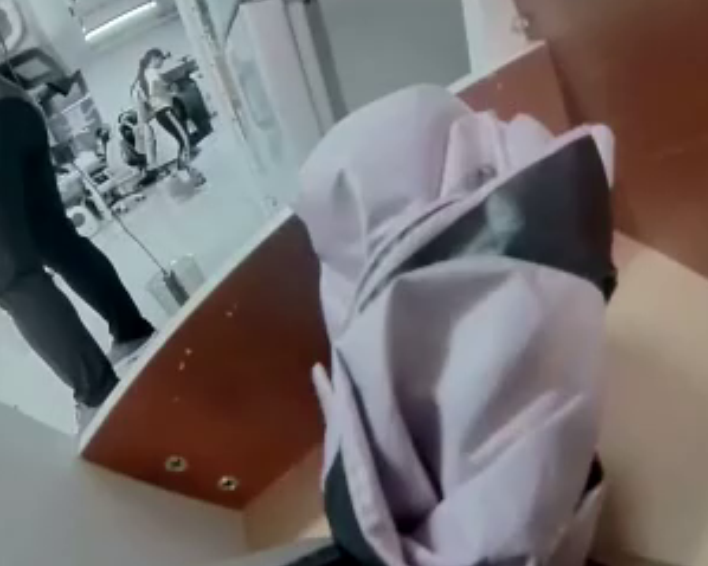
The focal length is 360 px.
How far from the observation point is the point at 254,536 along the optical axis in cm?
17.6

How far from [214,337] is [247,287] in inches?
0.98

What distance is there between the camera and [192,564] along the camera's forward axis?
14.5cm

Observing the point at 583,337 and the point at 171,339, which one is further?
the point at 171,339

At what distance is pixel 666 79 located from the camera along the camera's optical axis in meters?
0.087

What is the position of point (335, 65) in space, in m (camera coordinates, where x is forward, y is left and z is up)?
(0.307, 0.023, 0.188)

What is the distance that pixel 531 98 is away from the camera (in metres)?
0.133

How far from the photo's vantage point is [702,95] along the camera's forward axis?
78 millimetres

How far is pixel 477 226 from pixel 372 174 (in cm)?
2.8

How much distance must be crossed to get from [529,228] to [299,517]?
0.577 feet

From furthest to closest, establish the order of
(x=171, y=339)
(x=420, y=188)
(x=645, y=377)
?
(x=171, y=339) > (x=645, y=377) > (x=420, y=188)

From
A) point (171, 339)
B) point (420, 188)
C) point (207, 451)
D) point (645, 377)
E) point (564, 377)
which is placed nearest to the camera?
point (564, 377)

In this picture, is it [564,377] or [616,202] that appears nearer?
[564,377]

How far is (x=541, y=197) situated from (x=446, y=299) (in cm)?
2.6

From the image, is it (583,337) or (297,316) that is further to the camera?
(297,316)

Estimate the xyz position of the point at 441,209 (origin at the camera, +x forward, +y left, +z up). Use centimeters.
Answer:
(6.7, -1.6, 1.4)

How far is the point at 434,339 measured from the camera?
0.193 feet

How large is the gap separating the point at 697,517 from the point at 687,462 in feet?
0.063

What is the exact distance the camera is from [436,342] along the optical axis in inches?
2.32

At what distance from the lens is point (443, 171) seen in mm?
73

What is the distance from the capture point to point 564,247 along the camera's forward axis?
2.28 inches

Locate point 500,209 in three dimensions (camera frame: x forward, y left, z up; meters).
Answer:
(0.062, -0.026, 0.014)

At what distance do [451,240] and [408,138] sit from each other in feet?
0.097
